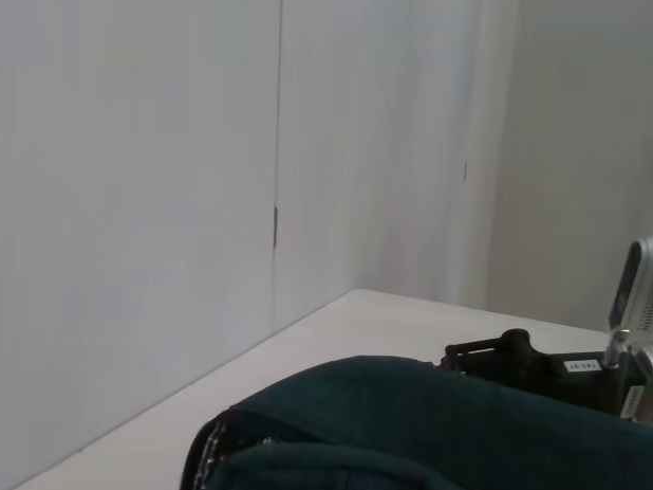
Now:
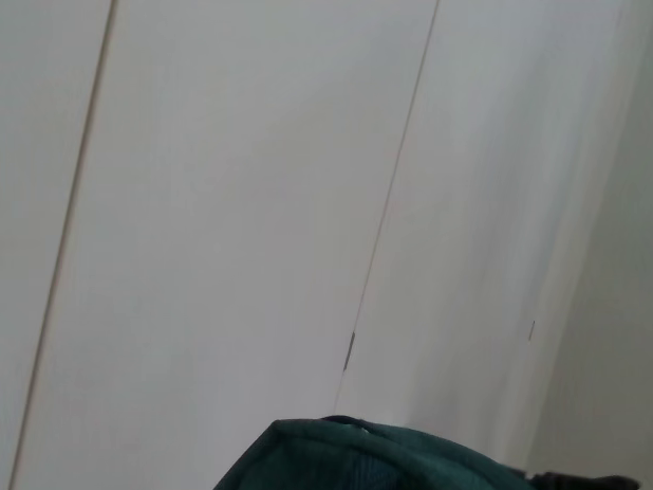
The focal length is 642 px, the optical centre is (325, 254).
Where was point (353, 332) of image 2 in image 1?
[275, 207]
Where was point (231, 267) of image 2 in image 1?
[111, 160]
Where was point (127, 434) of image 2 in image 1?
[41, 358]
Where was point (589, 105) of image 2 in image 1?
out of view
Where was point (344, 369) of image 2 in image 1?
[275, 246]
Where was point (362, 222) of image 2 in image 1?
[256, 86]
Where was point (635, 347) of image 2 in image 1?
[568, 165]
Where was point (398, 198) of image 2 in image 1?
[292, 52]
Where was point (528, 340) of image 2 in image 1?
[464, 179]
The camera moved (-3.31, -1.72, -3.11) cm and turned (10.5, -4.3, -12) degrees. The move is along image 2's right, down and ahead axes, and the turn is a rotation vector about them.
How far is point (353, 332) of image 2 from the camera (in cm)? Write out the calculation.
Same point in image 1: (275, 207)
Lens distortion: small
Without the rotation = (275, 207) rotated by (-10.5, 4.3, 12) degrees = (322, 320)
Parallax in x = 322 - 353 = -31 px
Pixels from centre = 322 - 325 = -3 px
Depth = (focal length * move right - pixels from centre * move ahead) / parallax = (642 * (-3.31) - (-3) * (-3.11)) / (-31) = (-2125.02 - 9.33) / (-31) = -2134.35 / (-31) = 68.8 cm
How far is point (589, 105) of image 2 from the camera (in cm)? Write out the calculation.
Same point in image 1: out of view, so can't triangulate
Depth ≈ 122.6 cm
